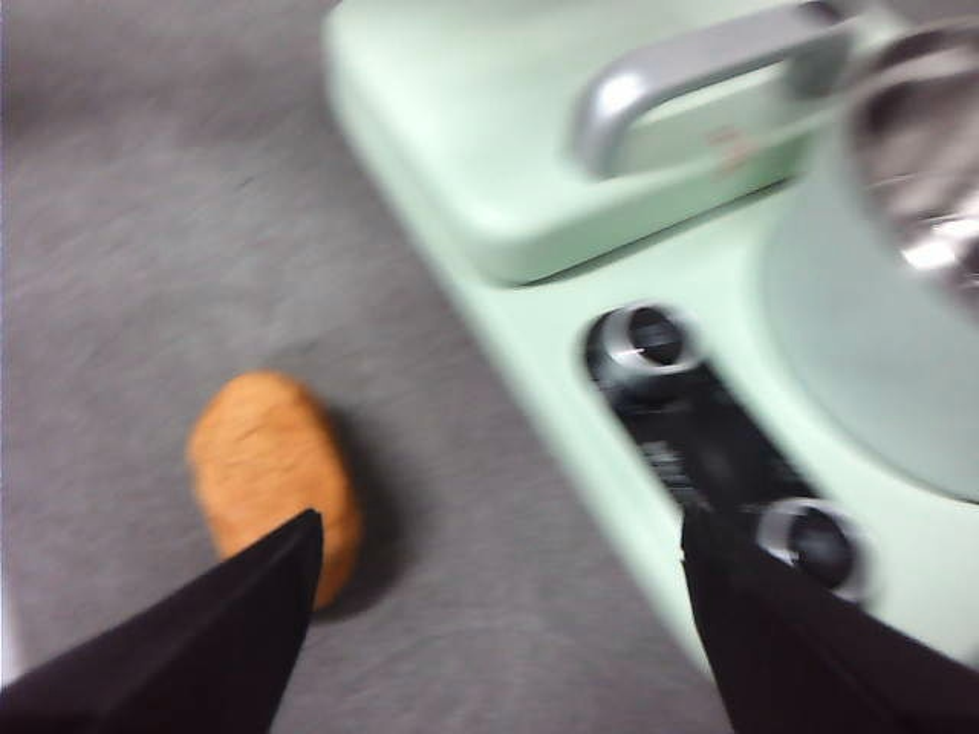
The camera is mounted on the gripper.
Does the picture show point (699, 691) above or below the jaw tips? below
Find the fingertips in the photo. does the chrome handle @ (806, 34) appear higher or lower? higher
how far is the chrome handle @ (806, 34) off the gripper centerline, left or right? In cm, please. right: 11.4 centimeters
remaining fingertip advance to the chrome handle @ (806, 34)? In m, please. roughly 0.183 meters
